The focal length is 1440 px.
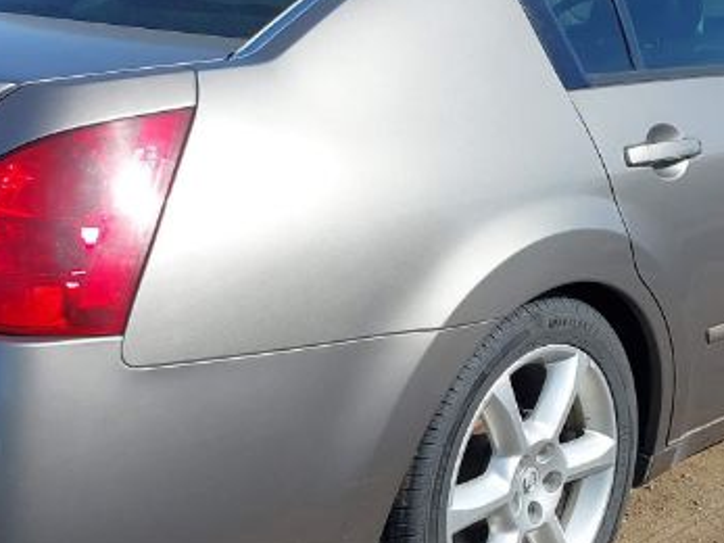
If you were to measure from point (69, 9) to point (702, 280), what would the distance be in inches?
57.7

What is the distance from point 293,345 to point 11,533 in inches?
21.0

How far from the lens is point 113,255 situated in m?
2.19

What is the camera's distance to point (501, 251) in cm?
264

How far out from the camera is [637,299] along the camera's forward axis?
300 centimetres

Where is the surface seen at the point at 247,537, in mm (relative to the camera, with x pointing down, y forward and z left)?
(446, 2397, 192)

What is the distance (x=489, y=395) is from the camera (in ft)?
9.02

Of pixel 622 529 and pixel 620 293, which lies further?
pixel 622 529

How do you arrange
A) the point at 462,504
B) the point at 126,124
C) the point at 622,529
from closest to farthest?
the point at 126,124
the point at 462,504
the point at 622,529

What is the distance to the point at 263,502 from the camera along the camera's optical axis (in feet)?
7.84

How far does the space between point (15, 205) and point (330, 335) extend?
553mm

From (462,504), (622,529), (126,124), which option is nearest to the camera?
(126,124)

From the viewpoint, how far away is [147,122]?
2260mm

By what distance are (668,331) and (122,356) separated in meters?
1.39

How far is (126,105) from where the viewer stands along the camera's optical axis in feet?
7.39

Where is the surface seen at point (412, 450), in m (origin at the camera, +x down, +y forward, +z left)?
(0.32, 2.57, -0.09)

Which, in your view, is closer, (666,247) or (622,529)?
(666,247)

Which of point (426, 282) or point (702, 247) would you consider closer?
point (426, 282)

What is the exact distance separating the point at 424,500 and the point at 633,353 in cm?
78

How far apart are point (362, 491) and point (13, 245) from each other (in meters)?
0.75

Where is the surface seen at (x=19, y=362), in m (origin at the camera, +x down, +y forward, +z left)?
(0.13, 2.13, 0.51)

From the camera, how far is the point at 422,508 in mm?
2618

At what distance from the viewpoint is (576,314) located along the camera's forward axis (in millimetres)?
2899
